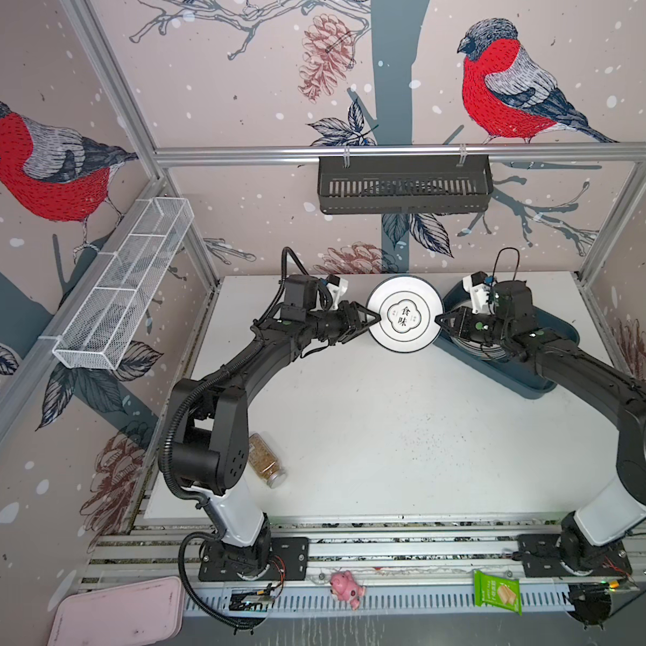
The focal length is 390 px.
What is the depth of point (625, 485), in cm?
50.0
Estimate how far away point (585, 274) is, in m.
1.24
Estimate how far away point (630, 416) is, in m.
0.46
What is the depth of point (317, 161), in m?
0.92
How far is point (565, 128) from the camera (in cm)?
92.8
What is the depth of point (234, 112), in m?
0.89
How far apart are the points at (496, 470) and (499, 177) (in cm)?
72.2
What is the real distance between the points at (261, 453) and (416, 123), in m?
0.82
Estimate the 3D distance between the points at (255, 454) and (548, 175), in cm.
97.7
